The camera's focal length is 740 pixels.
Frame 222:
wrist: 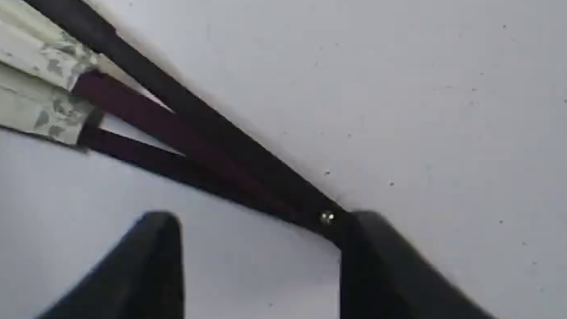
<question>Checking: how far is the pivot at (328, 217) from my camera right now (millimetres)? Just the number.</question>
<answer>275</answer>
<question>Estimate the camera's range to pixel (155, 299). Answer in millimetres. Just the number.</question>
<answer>96</answer>
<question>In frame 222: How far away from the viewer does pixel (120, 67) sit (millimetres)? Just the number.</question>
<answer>300</answer>
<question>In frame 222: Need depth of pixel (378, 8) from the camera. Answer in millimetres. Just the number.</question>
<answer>289</answer>
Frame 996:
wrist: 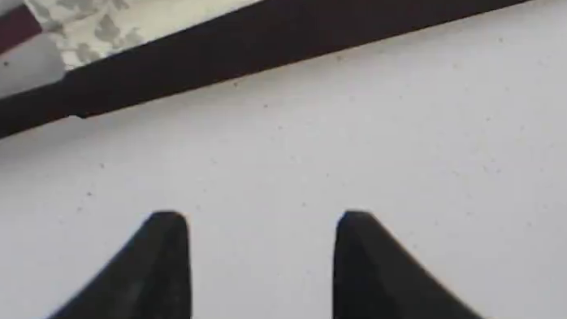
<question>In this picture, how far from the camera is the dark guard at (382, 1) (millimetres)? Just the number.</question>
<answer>186</answer>
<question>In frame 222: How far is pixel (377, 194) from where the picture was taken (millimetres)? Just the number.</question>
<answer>277</answer>
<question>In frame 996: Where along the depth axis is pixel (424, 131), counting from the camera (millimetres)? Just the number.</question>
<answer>203</answer>
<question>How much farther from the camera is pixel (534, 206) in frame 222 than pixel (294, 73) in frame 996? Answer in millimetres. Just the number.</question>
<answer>66</answer>
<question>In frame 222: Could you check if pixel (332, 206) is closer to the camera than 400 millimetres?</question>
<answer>yes</answer>
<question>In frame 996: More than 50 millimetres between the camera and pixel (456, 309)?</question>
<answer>yes</answer>
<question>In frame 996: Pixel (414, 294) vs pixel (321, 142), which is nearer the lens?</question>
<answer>pixel (414, 294)</answer>
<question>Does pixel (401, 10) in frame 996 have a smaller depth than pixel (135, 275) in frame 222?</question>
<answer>no</answer>
